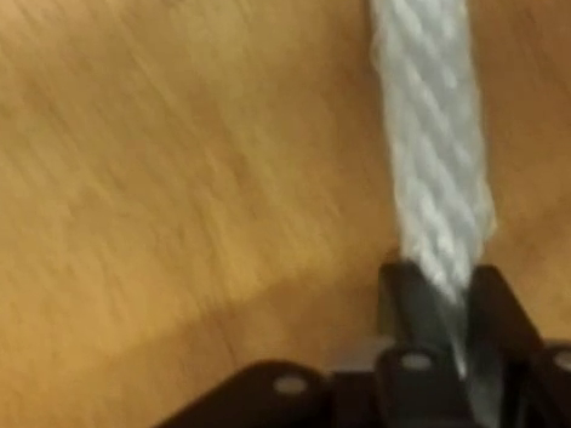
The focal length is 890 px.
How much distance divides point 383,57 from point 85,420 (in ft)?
0.31

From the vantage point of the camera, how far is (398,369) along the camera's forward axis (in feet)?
0.41

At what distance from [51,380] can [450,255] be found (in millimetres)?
83

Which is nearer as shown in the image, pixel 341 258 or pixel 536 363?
pixel 536 363

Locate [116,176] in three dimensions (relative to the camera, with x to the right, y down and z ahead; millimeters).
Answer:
(-33, -7, 172)

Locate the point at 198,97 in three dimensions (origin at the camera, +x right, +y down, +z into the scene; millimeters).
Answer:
(-17, -22, 171)

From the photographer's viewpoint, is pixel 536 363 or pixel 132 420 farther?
pixel 132 420

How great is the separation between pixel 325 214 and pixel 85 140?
0.05 m

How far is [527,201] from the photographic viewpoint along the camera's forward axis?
7.13 inches

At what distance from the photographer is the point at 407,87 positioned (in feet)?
0.55

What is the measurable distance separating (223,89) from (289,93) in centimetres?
1.3

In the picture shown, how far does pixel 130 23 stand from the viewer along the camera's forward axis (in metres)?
0.17

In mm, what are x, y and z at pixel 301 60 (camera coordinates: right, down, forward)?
(3, -30, 172)

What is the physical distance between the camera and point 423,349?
129 mm

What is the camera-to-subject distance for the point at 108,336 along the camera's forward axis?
178 mm

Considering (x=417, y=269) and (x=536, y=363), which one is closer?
(x=536, y=363)

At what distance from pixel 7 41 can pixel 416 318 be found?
90mm

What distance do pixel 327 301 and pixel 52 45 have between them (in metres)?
0.07

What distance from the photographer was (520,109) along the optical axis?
0.18 metres

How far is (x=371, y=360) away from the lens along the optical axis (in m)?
0.14

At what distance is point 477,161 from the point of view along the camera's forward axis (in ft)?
0.56
